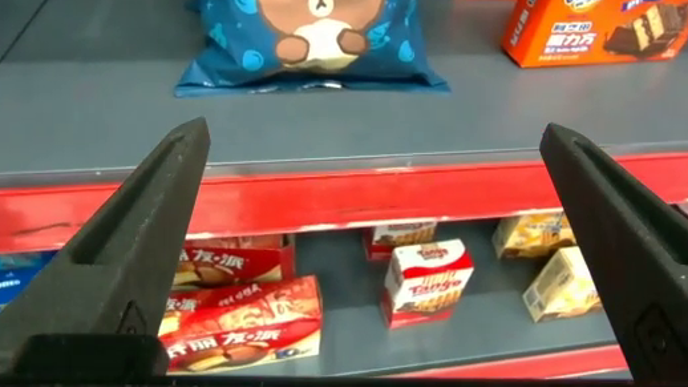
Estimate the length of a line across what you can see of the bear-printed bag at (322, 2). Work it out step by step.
Real span ≈ 16.3 cm
Endpoints: (197, 2), (417, 2)
Span in the image = 417 - 197 = 220 px
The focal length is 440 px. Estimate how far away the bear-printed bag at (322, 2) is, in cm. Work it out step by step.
Depth = focal length · real span / span in the image = 440 · 16.3 / 220 = 32.6 cm
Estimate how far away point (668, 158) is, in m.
0.34
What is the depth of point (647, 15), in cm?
39.6
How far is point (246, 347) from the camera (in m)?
0.55
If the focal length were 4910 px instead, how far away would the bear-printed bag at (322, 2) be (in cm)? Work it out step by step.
Depth = focal length · real span / span in the image = 4910 · 16.3 / 220 = 363.8 cm
